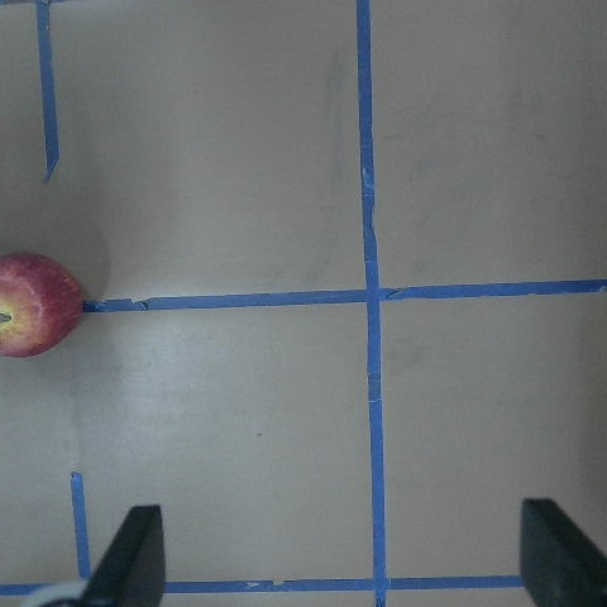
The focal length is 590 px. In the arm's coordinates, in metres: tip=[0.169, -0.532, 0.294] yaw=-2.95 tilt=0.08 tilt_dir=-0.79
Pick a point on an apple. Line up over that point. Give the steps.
Apple: at (20, 302)
Spot straight below the gripper: (328, 359)
Gap right in the image ≈ -0.215 m
Gap up in the image ≈ 0.053 m
Image right, in the arm's axes = (cos(yaw), sin(yaw)) = (cos(-2.95), sin(-2.95)) = (-0.982, -0.190)
Image up, in the arm's axes = (-sin(yaw), cos(yaw)) = (0.190, -0.982)
Move = gap right × image right + gap up × image up = -0.215 × (-0.982, -0.190) + 0.053 × (0.190, -0.982) = (0.221, -0.011) m
Goal = tip + move = (0.169, -0.532) + (0.221, -0.011) = (0.390, -0.543) m
Length of the move = √(0.221² + (-0.011)²) = 0.221 m
Lined up to begin with (within 0.02 m)? 0.221 ≥ 0.02, so no
